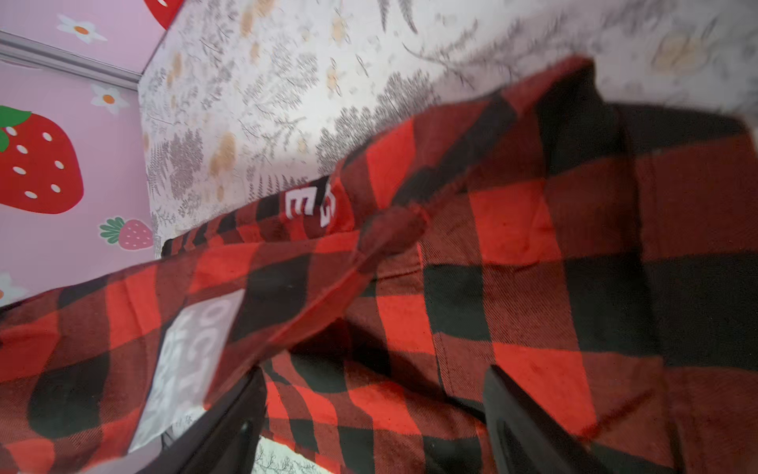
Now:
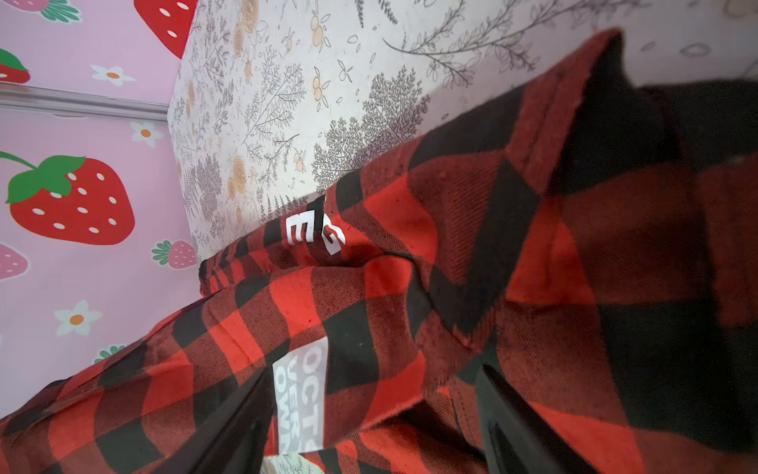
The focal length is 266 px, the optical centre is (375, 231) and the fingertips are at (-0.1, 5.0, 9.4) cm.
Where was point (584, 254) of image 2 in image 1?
[556, 223]
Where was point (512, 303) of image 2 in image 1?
[496, 265]
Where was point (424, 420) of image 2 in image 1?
[408, 377]
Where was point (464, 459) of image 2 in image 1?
[446, 409]
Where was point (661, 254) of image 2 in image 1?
[608, 220]
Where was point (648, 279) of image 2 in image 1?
[597, 238]
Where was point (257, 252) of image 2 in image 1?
[246, 227]
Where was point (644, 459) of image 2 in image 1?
[588, 376]
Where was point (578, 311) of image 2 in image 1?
[549, 265]
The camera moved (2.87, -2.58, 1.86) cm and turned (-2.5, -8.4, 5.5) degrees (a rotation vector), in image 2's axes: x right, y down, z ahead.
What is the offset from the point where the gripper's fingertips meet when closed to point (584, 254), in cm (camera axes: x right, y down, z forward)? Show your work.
Match in image 1: (556, 223)
Lens distortion: small
Corrected for the turn = (556, 223) rotated by (2.5, 8.4, -5.5) degrees = (618, 188)
Disparity in y = 188 - 254 = -66 px
Pixels from centre = 188 - 231 = -43 px
Depth = (focal length * move down - pixels from centre * move ahead) / disparity = (266 * (-2.58) - (-43) * 1.86) / (-66) = (-686.28 - (-79.98)) / (-66) = -606.3 / (-66) = 9.2 cm
Right of the camera = (x - centre x) * depth / focal length = (584 - 375) * 9.2 / 266 = 7.2 cm
Down from the camera = (y - centre y) * depth / focal length = (254 - 231) * 9.2 / 266 = 0.8 cm
Offset = (right, down, depth) - fingertips = (7.2, 0.8, 9.2) - (-0.1, 5.0, 9.4) = (7.3, -4.2, -0.2) cm
If I closed now, would that point be between the fingertips? no
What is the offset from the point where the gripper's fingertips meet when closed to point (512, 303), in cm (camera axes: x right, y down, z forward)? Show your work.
Match in image 1: (496, 265)
Lens distortion: small
Corrected for the turn = (496, 265) rotated by (2.5, 8.4, -5.5) degrees = (549, 241)
Disparity in y = 241 - 303 = -62 px
Pixels from centre = 241 - 231 = 10 px
Depth = (focal length * move down - pixels from centre * move ahead) / disparity = (266 * (-2.58) - 10 * 1.86) / (-62) = (-686.28 - 18.6) / (-62) = -704.88 / (-62) = 11.4 cm
Right of the camera ~ 5.9 cm
Down from the camera ~ 2.9 cm
Offset = (right, down, depth) - fingertips = (5.9, 2.9, 11.4) - (-0.1, 5.0, 9.4) = (6.0, -2.1, 2.0) cm
If I closed now, would that point be between the fingertips? no
